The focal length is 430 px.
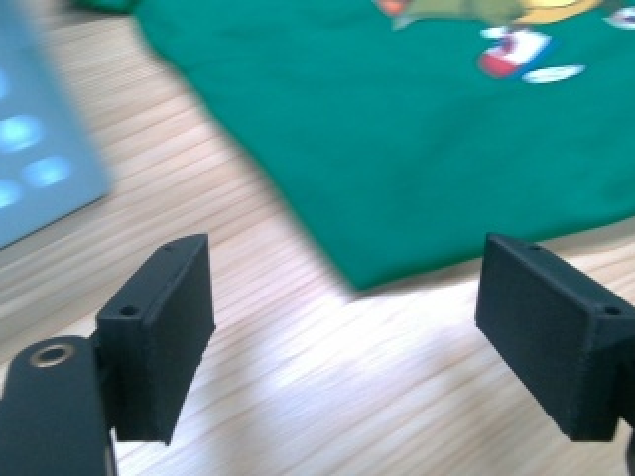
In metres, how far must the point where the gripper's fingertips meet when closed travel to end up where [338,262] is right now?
0.02

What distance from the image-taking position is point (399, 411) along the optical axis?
0.11 meters

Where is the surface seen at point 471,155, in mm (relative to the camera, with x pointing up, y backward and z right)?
(29, -151, 53)

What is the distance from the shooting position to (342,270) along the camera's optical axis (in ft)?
0.42

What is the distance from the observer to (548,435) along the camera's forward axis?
10.7cm

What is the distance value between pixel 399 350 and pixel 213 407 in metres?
0.05

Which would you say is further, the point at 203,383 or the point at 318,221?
the point at 318,221

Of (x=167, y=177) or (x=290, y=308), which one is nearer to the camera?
(x=290, y=308)

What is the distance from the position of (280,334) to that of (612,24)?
194 mm

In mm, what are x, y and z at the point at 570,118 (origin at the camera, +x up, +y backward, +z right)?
(44, -160, 92)

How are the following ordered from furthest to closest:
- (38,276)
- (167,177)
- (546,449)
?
(167,177)
(38,276)
(546,449)

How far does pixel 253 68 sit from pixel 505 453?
0.521 feet

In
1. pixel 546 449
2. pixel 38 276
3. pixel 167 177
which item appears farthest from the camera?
pixel 167 177

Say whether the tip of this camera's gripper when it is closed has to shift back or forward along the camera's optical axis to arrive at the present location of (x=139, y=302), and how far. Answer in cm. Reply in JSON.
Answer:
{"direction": "back", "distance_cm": 4.9}

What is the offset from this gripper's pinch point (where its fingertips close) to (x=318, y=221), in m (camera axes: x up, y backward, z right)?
(0.013, -0.024, -0.005)

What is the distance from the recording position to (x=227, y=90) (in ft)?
0.56

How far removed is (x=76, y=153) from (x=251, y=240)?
58mm

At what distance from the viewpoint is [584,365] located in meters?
0.07

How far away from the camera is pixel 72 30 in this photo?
0.655ft

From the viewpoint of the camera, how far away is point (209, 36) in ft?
0.62

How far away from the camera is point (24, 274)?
0.427ft

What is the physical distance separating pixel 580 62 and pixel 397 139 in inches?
3.45

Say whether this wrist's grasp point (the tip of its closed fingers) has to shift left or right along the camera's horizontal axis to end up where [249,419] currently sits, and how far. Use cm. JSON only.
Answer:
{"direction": "left", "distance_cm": 2.2}

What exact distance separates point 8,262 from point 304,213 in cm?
9.6

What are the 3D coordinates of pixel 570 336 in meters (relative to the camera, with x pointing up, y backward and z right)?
(-0.015, -0.067, 0.039)

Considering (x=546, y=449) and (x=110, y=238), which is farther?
(x=110, y=238)

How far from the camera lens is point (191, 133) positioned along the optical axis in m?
0.16
